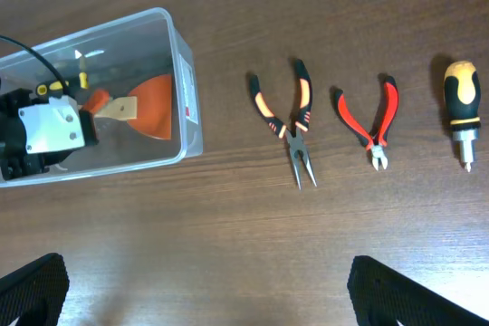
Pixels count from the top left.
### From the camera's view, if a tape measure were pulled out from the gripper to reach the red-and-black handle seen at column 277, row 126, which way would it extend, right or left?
right

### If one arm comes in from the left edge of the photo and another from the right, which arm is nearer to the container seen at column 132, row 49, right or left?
left

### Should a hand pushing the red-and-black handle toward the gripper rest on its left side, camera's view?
no

